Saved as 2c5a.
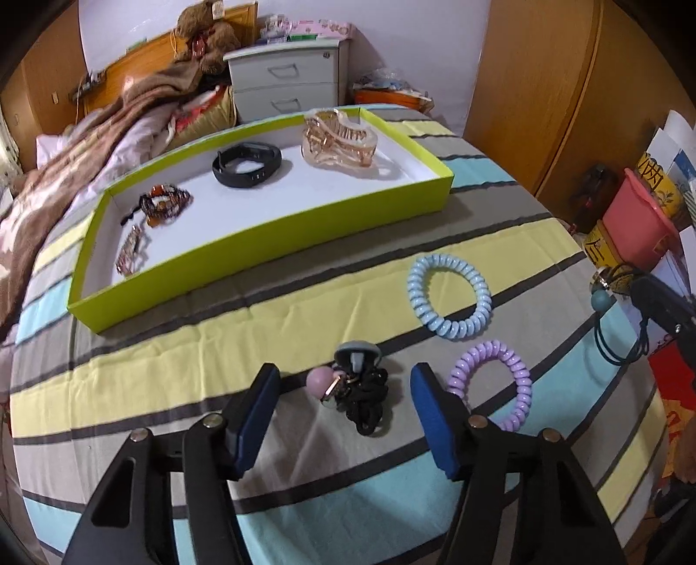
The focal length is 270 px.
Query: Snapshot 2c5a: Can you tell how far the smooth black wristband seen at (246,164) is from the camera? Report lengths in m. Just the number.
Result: 0.218
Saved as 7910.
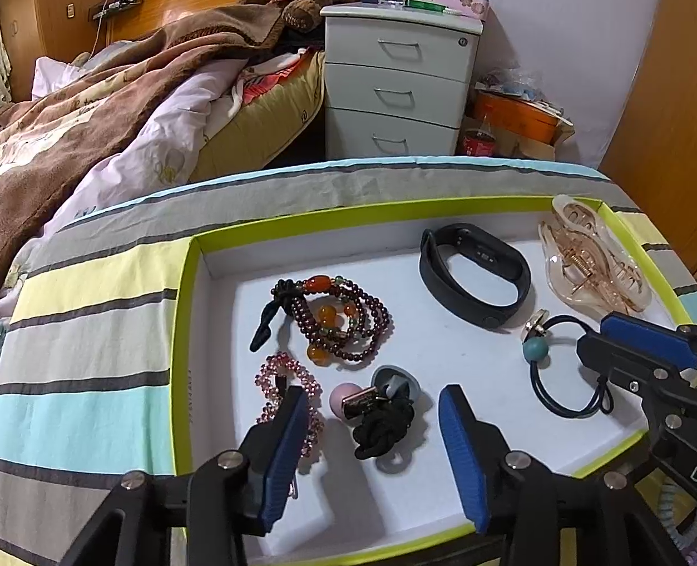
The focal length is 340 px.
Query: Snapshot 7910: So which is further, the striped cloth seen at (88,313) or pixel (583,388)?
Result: striped cloth seen at (88,313)
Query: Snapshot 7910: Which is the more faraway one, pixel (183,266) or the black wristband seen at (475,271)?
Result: black wristband seen at (475,271)
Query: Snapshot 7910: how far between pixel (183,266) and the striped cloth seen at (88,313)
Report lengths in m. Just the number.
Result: 0.094
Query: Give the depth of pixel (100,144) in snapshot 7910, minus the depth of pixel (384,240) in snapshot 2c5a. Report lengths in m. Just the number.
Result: 0.295
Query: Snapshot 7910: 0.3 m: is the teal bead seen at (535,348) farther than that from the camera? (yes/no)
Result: No.
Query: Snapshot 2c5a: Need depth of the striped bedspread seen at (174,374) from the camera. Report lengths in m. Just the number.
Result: 0.120
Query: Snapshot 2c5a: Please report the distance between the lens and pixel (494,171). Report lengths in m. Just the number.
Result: 0.230
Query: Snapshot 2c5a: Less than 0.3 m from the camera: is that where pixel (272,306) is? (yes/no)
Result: Yes.
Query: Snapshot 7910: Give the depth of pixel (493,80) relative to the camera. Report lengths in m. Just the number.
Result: 0.986
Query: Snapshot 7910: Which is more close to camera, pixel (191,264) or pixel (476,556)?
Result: pixel (476,556)
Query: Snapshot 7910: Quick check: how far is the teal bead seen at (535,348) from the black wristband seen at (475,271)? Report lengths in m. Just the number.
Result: 0.062
